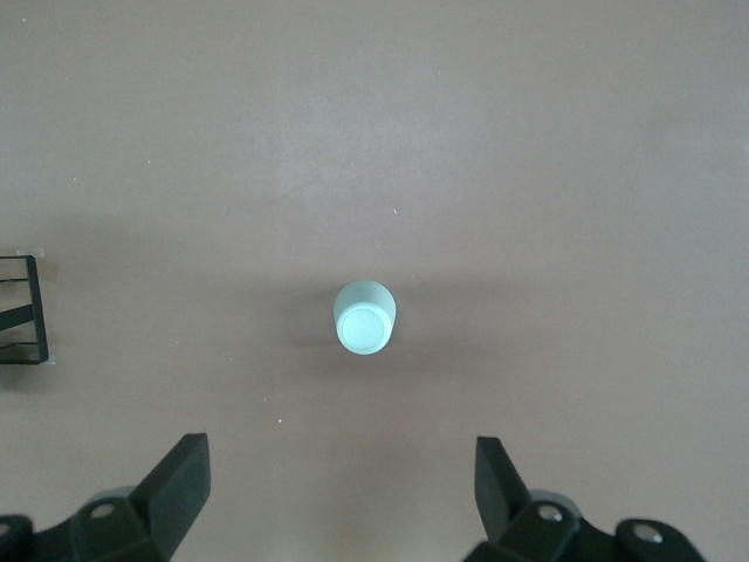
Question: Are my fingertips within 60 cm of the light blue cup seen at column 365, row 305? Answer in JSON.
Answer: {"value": true}

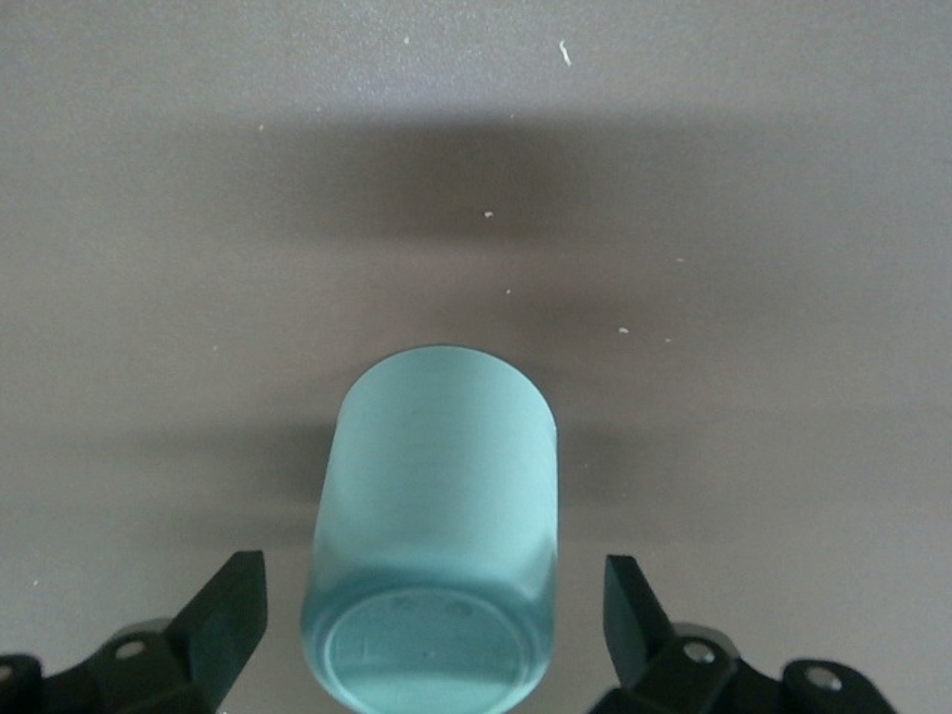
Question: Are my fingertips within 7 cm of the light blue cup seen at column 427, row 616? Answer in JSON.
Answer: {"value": true}

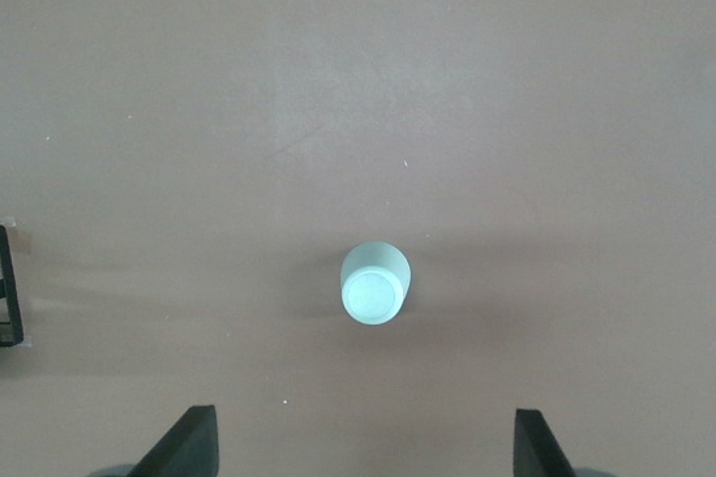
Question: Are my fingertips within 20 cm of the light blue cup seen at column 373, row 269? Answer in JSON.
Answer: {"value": false}

